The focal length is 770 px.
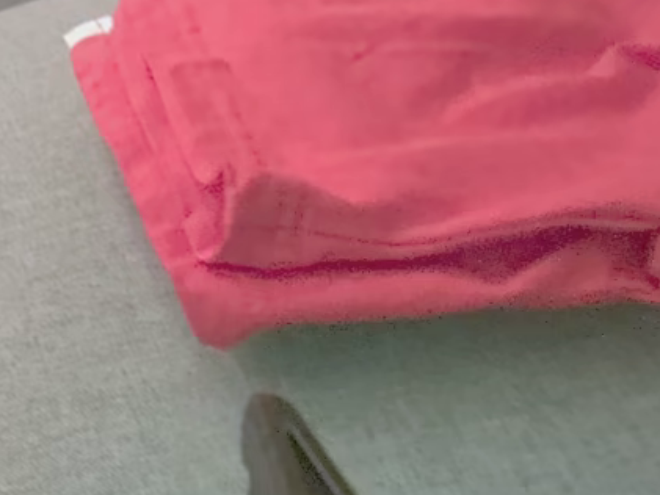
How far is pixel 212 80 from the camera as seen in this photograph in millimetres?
209

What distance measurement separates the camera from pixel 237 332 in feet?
0.547

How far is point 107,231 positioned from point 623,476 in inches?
5.51

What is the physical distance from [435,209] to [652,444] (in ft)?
0.209

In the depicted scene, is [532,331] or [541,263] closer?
[541,263]

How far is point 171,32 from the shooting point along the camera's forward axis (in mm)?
227

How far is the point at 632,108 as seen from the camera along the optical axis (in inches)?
8.74

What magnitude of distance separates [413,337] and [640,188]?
53 millimetres

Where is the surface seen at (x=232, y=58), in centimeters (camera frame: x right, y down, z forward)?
(-2.6, -5.0, 21.5)

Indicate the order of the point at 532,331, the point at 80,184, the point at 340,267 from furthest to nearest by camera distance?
1. the point at 80,184
2. the point at 532,331
3. the point at 340,267

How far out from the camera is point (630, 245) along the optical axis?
0.589 ft

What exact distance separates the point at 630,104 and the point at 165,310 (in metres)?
0.123

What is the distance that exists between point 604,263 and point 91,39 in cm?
16.0

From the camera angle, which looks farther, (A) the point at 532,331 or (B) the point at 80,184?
(B) the point at 80,184

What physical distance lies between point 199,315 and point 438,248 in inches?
1.97

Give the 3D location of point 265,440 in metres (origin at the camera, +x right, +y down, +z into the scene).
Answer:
(-0.008, 0.024, 0.099)

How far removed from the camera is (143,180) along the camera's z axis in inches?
7.25

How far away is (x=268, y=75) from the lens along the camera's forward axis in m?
0.210

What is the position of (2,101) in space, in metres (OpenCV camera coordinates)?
(-0.123, -0.059, 0.288)

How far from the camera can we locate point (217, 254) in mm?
164

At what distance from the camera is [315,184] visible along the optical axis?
17.5 cm

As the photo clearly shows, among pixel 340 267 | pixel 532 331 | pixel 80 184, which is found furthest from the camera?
pixel 80 184

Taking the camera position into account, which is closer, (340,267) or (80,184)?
(340,267)
